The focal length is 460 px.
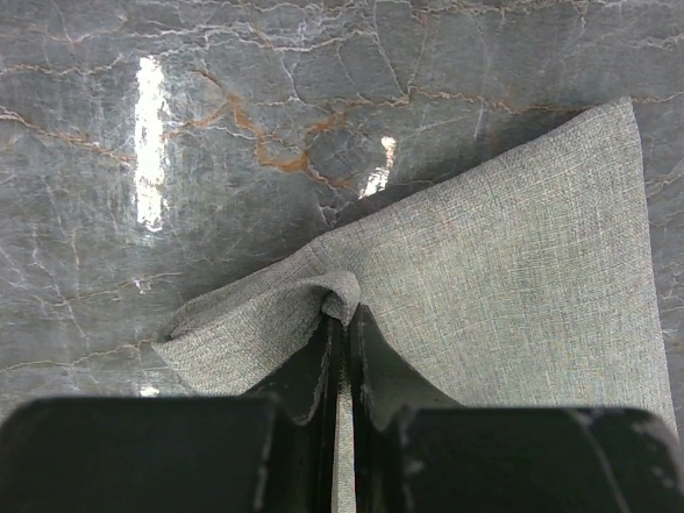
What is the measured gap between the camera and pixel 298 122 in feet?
0.460

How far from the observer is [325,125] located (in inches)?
5.56

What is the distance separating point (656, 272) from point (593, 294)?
33mm

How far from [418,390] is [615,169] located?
0.384 ft

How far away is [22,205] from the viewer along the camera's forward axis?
0.141 m

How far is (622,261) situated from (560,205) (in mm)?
38

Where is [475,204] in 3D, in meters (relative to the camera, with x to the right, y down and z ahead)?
(0.044, -0.017, 0.149)

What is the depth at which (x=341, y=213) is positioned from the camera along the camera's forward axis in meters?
0.153

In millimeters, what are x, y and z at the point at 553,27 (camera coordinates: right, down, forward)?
(64, -70, 137)

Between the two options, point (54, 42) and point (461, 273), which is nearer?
point (54, 42)

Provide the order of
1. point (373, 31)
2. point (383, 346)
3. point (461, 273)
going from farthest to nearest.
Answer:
point (461, 273), point (373, 31), point (383, 346)

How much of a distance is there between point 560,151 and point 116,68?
13.6 centimetres

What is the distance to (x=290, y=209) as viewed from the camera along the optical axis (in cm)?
15.1

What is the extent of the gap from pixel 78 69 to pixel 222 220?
57 mm

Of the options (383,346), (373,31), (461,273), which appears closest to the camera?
(383,346)

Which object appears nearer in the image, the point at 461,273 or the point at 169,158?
the point at 169,158

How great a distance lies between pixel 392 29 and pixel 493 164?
5.2 centimetres

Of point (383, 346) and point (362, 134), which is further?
point (362, 134)

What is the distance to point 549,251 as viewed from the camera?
16.1cm

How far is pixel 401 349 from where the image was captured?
171mm

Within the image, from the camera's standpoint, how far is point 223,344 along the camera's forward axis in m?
0.143

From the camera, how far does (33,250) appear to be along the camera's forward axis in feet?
0.480

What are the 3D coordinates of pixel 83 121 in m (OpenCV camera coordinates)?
(-0.075, -0.039, 0.133)
